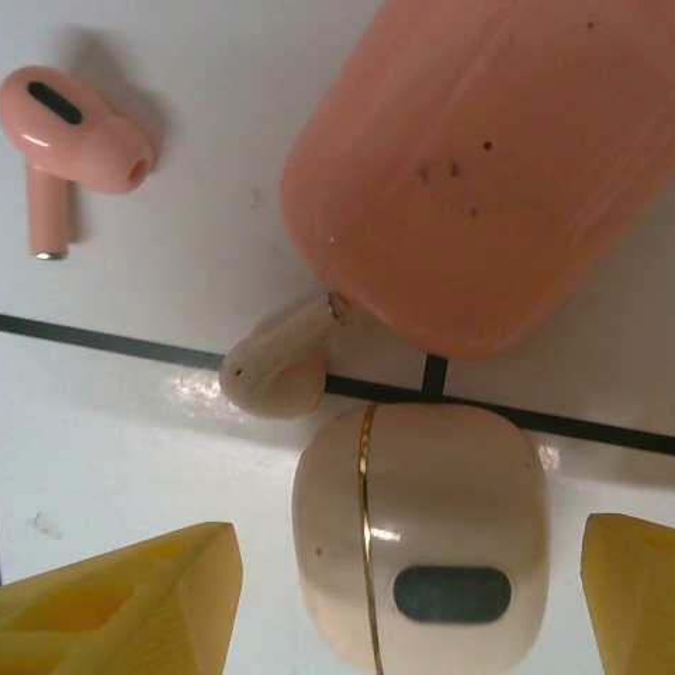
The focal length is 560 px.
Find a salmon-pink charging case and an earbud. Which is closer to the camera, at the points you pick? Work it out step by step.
Salmon-pink charging case: pixel (488, 139), depth ≈ 7.0 cm
Earbud: pixel (273, 371), depth ≈ 9.3 cm
Comparison: 7.0 < 9.3
Closer: salmon-pink charging case
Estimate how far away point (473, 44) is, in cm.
6.6
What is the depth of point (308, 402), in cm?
10.0
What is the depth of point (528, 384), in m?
0.10
